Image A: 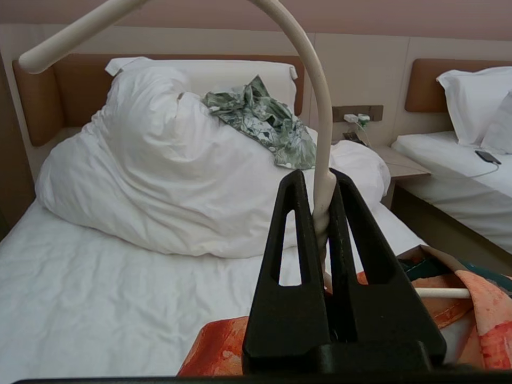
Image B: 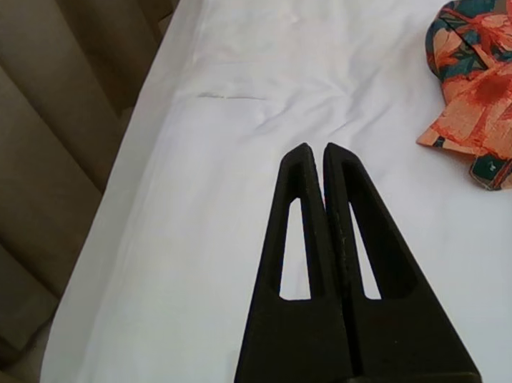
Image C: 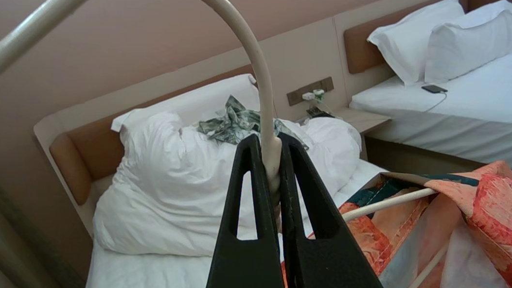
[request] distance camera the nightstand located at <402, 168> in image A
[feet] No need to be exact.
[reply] 6 feet
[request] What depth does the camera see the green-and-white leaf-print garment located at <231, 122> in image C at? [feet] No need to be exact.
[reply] 4 feet
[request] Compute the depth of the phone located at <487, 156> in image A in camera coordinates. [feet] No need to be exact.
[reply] 5 feet
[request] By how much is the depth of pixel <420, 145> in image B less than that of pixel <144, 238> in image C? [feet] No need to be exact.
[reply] 2 feet
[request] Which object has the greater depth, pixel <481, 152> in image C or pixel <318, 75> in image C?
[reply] pixel <318, 75> in image C
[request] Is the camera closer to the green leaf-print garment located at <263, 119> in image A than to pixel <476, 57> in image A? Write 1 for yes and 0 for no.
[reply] 1
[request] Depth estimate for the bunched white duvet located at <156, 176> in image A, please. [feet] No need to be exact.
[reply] 3 feet
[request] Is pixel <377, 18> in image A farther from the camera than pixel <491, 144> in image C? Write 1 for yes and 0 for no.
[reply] 1
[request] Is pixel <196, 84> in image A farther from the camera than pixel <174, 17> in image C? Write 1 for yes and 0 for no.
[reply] 0
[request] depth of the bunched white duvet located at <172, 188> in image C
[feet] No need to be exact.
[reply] 3 feet
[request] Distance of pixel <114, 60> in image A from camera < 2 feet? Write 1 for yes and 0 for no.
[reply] 0
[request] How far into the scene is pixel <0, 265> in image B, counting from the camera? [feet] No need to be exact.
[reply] 3 feet
